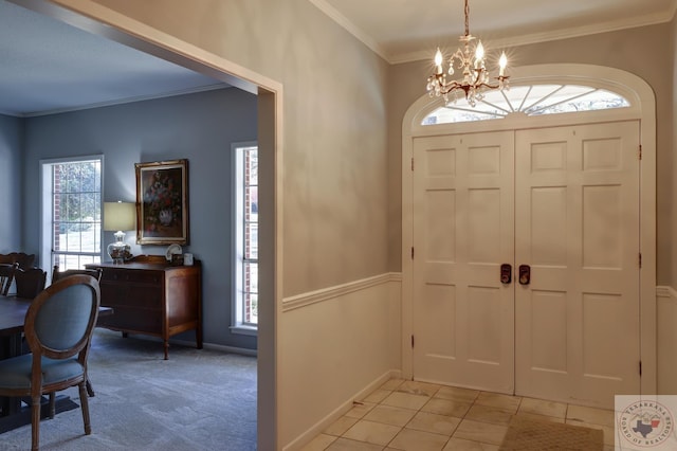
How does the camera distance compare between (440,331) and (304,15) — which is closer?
(304,15)

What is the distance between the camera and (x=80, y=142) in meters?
6.18

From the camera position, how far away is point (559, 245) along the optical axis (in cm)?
383

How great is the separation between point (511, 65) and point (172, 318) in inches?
154

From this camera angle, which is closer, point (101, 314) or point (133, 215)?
point (101, 314)

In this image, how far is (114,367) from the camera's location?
4664 millimetres

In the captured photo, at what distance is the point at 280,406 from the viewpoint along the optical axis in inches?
113

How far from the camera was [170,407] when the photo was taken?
12.1 feet

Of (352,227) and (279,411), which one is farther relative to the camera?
(352,227)

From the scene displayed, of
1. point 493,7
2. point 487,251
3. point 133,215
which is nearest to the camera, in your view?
point 493,7

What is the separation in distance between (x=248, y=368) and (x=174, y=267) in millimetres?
1323

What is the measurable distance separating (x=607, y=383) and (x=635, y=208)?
1315 mm

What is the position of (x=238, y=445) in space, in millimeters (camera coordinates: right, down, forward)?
(-620, 1360, 3082)

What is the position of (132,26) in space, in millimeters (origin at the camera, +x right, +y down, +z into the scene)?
(-796, -767, 1924)

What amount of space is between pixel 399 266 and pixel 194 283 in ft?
7.44

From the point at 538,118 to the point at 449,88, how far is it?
1.67 meters

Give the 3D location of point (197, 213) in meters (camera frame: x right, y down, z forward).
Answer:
(-1.53, -0.13, 5.38)

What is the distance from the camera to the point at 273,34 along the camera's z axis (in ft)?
9.25

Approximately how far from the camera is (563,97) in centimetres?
391

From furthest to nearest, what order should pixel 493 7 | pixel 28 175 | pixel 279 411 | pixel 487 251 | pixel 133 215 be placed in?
pixel 28 175
pixel 133 215
pixel 487 251
pixel 493 7
pixel 279 411

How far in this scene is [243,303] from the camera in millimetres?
5234

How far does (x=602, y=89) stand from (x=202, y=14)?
296 centimetres

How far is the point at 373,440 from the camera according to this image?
124 inches
